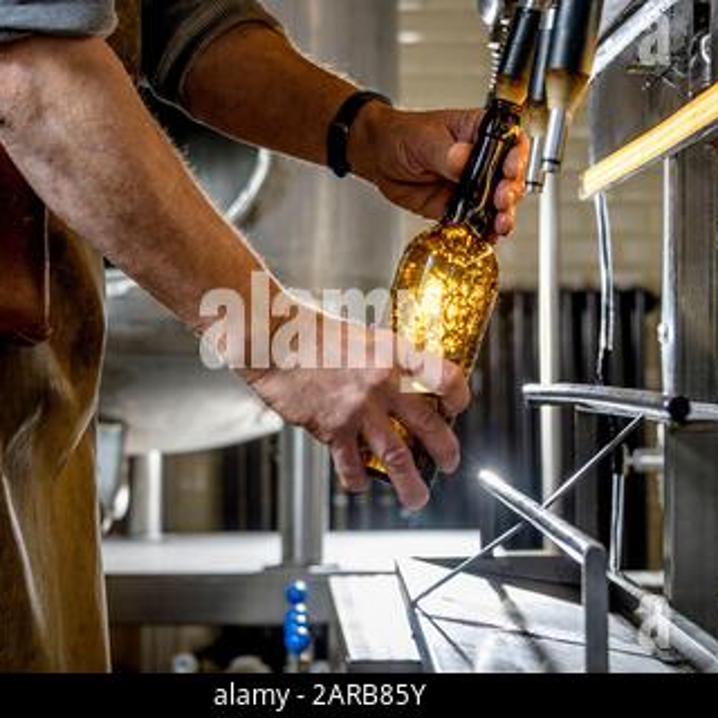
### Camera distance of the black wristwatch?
~1.29m

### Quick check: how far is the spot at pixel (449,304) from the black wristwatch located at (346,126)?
~0.19m

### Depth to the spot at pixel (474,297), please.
~1.18m

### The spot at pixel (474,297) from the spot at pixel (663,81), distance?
~0.28m

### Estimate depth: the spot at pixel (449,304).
~1.17m

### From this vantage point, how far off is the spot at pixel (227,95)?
~1.33m

